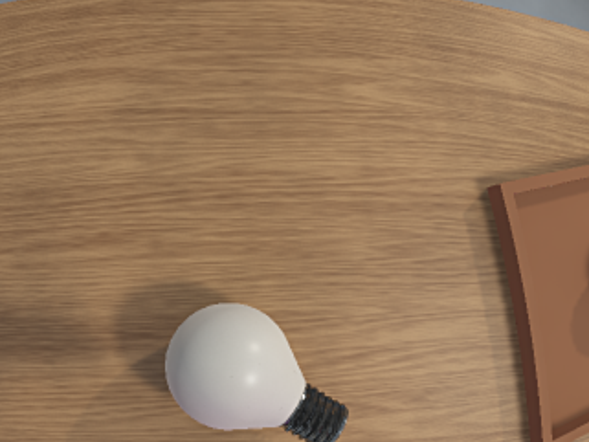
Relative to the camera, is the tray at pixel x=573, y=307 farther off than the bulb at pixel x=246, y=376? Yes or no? Yes.
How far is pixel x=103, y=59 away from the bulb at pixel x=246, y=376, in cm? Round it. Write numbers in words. Nineteen centimetres.
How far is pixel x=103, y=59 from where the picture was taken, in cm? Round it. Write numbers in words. Twenty-five centimetres.
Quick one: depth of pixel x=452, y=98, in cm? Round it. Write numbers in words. Twenty-eight centimetres.
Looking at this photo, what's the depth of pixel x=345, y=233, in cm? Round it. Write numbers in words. Twenty-six centimetres.
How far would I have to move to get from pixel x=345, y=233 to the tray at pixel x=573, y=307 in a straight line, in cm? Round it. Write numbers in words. Sixteen centimetres.
